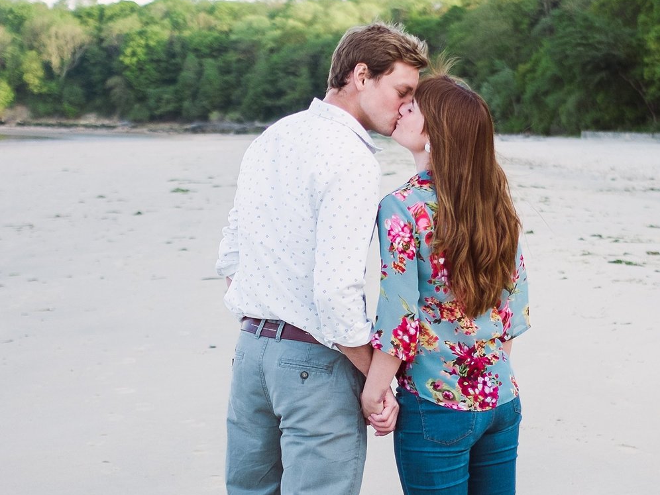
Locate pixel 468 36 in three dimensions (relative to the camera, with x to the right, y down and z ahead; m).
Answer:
(9.69, -14.76, 78.32)

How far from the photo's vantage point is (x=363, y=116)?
2479 millimetres

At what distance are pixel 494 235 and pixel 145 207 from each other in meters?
12.1

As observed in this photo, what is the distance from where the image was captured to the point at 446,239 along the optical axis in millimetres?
2366

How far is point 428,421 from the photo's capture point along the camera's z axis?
7.90 feet

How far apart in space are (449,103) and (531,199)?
550 inches

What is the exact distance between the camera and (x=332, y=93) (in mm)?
2493

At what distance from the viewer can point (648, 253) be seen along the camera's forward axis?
32.7ft

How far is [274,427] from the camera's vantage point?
2485mm

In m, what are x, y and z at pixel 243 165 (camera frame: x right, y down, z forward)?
(-0.18, -0.17, 2.41)

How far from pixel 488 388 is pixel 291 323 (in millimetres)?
455

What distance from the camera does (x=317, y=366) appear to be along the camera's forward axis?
237 cm

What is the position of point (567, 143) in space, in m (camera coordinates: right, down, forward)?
(9.94, -4.35, 46.45)

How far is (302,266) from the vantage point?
239 centimetres

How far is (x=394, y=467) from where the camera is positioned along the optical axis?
4.46 m

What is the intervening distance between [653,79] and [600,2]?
8.87m
